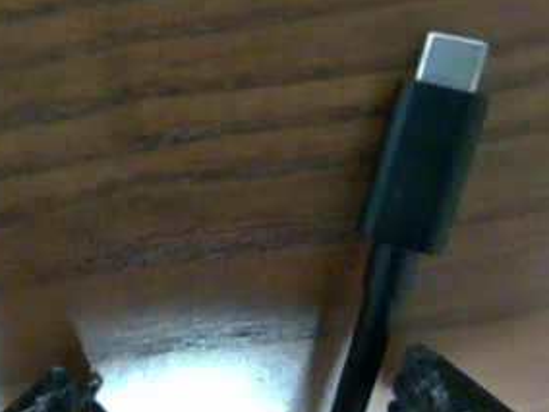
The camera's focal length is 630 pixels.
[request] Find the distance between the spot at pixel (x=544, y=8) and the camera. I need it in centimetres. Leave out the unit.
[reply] 9.3
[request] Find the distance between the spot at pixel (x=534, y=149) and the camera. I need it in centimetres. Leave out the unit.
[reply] 9.9
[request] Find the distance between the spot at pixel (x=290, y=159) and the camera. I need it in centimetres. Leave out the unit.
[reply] 9.3
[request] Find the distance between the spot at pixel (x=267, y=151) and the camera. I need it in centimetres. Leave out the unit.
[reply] 9.2
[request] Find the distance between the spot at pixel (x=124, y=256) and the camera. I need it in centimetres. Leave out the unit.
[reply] 9.2
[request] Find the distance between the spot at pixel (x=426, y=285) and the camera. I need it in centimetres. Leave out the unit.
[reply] 10.2
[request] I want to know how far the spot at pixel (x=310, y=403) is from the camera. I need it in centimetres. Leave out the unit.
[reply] 10.5
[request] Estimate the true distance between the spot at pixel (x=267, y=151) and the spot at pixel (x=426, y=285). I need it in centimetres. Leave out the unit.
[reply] 3.4
